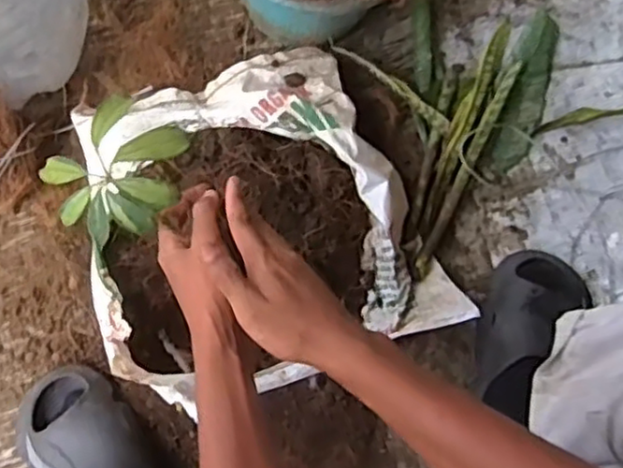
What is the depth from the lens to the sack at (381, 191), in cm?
80.0
